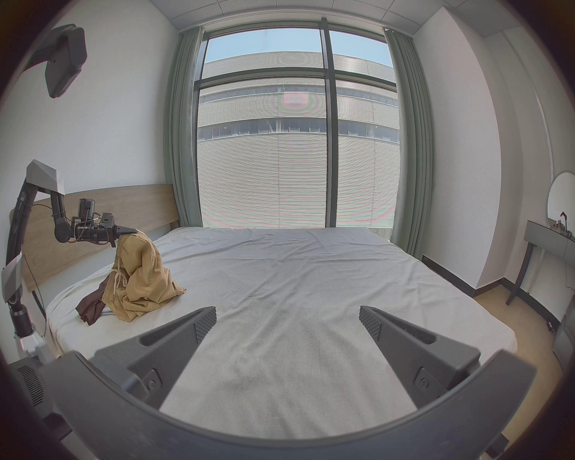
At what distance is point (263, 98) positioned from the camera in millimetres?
1293

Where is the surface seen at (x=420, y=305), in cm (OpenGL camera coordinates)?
(46.4, -26.5, -40.4)

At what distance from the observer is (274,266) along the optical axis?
75.4 cm

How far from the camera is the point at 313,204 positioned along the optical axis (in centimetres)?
156.4

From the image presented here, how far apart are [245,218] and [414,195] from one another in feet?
5.77

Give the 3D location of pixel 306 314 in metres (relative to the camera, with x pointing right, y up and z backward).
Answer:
(0.059, -0.263, -0.446)

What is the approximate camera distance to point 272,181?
4.920ft

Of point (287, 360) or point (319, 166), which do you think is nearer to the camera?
point (287, 360)

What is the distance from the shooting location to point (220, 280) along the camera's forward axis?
0.62 meters

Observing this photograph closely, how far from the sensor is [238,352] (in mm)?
319

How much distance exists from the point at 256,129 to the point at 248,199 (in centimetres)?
71.9

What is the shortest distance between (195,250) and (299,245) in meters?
0.69

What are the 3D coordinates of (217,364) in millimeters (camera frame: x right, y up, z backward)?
(-166, -321, -279)

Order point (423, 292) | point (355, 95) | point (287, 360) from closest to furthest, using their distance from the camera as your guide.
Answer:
point (287, 360) < point (423, 292) < point (355, 95)

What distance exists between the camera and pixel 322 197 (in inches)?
61.00

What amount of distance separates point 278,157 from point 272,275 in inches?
47.07

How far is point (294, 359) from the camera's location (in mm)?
303

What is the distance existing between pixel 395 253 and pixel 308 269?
0.59 metres

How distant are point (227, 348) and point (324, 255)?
66.6 cm

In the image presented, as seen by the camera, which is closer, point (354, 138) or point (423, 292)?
point (423, 292)

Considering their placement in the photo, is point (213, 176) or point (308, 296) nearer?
point (308, 296)

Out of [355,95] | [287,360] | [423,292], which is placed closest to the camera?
[287,360]

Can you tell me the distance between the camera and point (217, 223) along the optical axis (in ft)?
5.20
